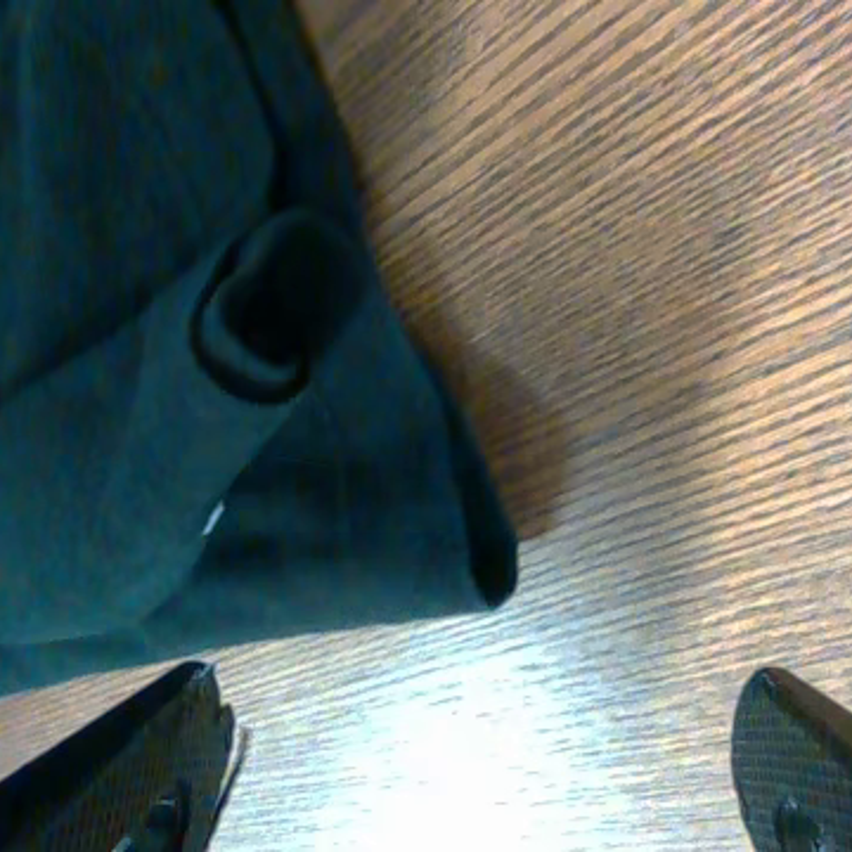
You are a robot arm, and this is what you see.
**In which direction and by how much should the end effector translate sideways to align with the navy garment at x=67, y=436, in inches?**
It comes to 3.3 inches left.

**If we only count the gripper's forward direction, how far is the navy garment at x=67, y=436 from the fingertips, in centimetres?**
Approx. 7.0 centimetres.

